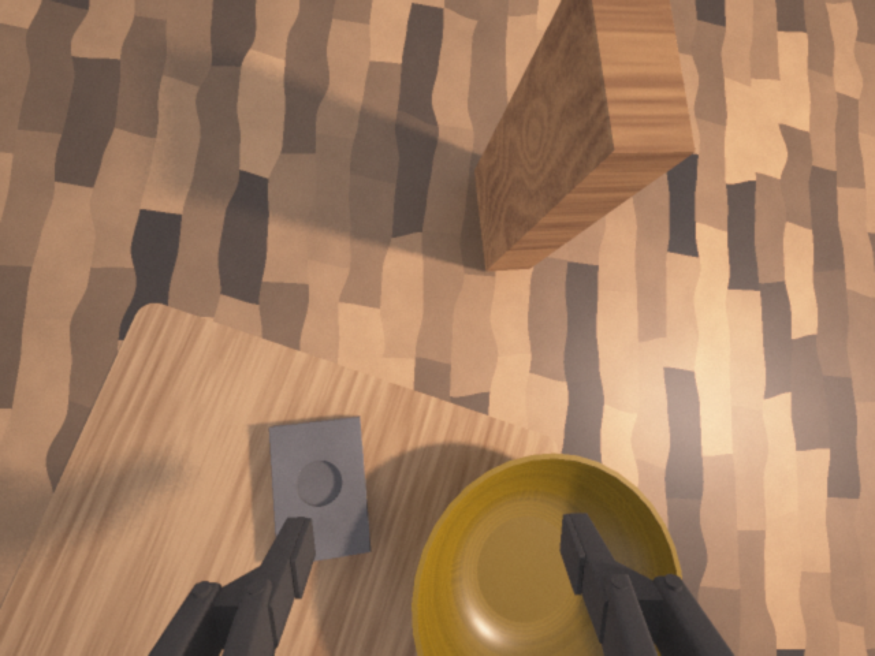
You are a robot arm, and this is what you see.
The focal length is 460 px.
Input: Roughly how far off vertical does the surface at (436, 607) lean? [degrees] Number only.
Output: 39
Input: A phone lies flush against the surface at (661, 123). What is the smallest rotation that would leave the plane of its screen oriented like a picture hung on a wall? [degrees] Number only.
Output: 90
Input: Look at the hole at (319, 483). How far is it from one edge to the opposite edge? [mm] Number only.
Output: 27
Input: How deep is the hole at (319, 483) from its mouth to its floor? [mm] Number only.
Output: 5
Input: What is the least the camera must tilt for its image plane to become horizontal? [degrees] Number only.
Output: 12
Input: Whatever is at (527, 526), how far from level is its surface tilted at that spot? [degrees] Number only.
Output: 0
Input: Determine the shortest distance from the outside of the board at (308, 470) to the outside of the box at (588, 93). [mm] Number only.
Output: 130
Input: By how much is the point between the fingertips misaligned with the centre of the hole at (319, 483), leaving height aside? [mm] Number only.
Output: 52
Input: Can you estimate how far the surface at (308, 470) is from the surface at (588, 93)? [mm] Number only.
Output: 246
